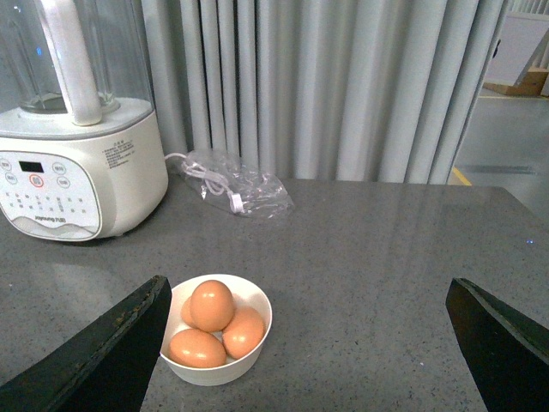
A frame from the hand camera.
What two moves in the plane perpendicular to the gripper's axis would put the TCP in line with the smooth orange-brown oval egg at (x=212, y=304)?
It's 6.7 centimetres left and 16.4 centimetres down.

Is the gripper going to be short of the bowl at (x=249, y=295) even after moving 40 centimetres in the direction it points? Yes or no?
no

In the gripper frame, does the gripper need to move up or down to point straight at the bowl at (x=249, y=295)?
Move the gripper down.

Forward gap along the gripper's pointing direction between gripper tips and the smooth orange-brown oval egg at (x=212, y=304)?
15.4 centimetres ahead.

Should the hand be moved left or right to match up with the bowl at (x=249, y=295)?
Hmm, left.

